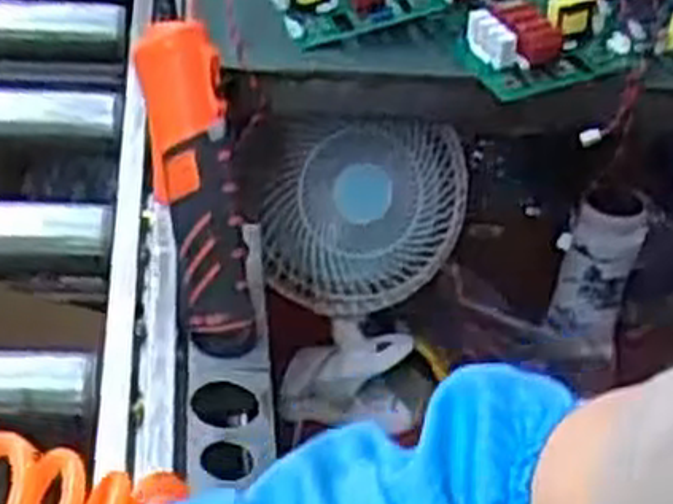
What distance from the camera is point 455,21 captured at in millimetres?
937

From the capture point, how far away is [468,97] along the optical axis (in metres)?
0.91

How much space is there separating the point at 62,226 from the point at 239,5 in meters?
0.23

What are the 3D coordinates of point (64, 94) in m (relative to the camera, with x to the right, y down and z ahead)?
(-0.199, -0.114, 0.880)

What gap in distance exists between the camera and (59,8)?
0.98 metres

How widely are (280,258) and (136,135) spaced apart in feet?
0.85

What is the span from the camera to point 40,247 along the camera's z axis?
782 mm

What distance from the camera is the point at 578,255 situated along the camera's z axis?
3.954 ft

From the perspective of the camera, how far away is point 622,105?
0.93 metres

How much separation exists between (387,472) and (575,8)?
631 millimetres

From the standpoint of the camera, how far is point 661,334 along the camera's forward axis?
1311mm

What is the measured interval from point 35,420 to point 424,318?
1.843 ft

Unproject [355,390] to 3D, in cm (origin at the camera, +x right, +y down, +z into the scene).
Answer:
(1.8, 13.4, 114.7)

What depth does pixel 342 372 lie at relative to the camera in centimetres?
114.5

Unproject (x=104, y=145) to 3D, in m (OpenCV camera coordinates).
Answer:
(-0.178, -0.080, 0.917)

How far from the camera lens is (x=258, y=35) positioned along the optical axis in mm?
906

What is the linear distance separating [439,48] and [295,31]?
10.9cm

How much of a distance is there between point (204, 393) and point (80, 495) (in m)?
0.24
